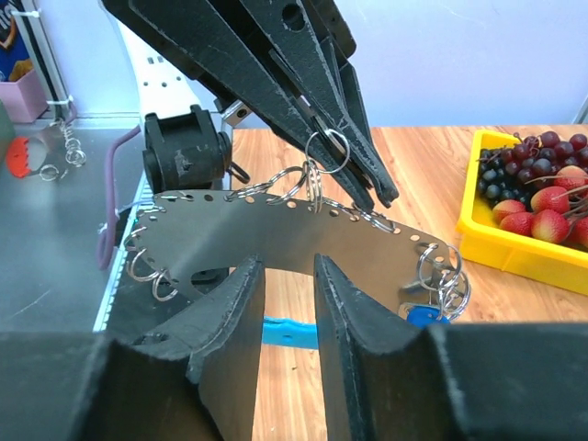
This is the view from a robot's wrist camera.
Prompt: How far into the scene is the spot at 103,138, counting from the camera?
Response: 65 centimeters

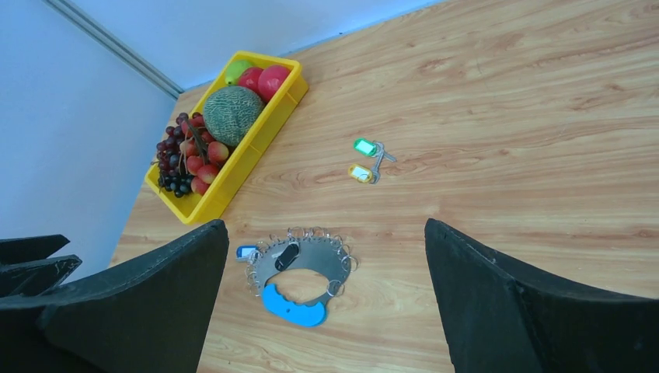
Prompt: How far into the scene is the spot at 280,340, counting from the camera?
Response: 47 centimeters

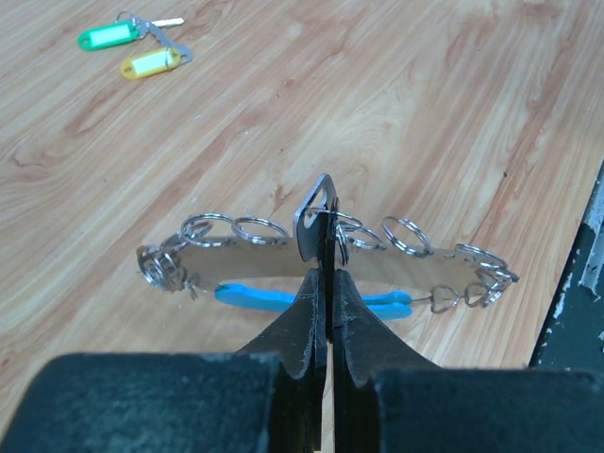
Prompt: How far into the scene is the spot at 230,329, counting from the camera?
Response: 26 centimeters

